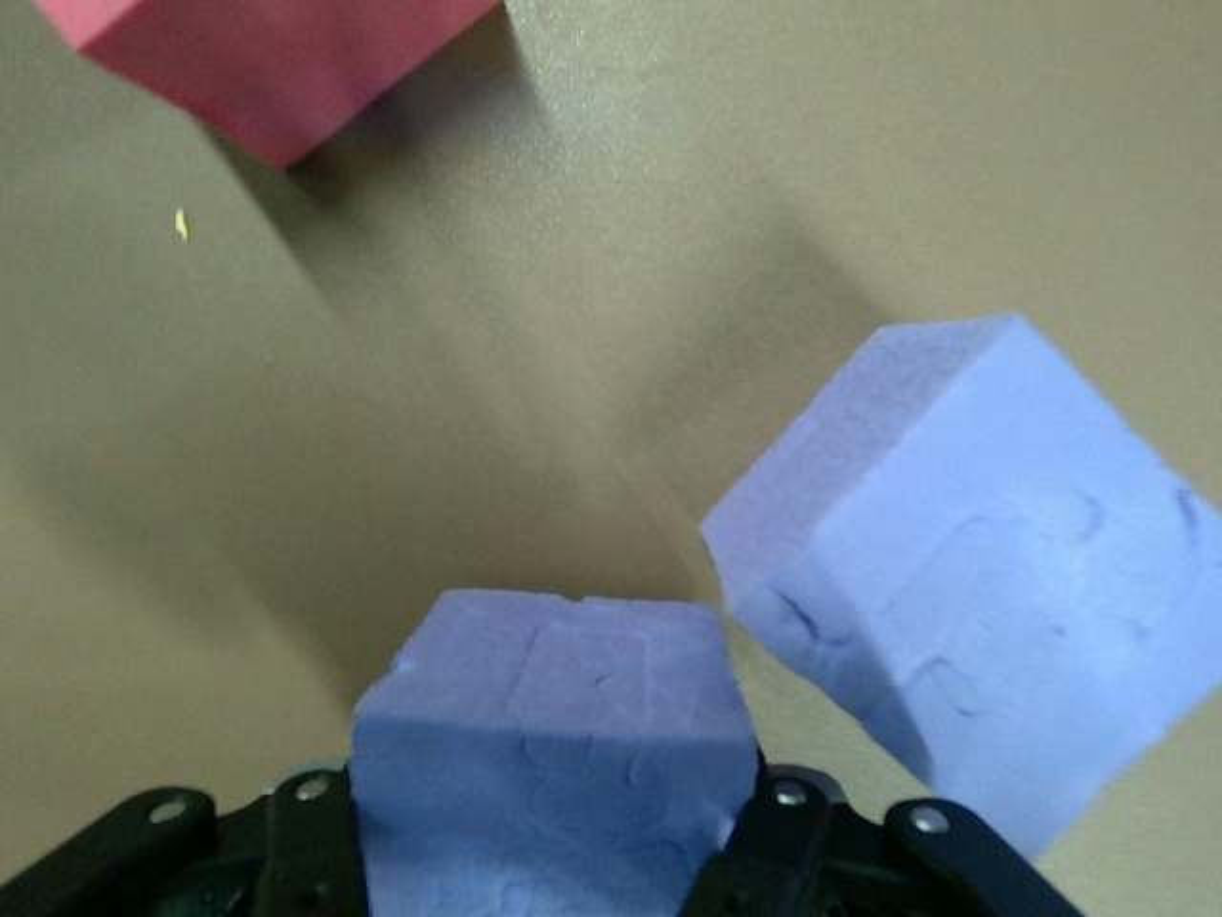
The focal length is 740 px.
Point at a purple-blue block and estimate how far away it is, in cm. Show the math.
Position in the image: (554, 749)
Opposite edges: (354, 753), (755, 753)
Size in pixels = 755 - 354 = 401 px
True size ≈ 6.0 cm
Distance = focal length * true size / size in pixels = 740 * 6.0 / 401 = 11.1 cm
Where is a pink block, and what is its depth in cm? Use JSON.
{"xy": [277, 71], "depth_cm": 12.7}
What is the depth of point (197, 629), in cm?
17.2
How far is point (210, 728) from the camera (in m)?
0.176
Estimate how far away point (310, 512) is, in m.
0.168
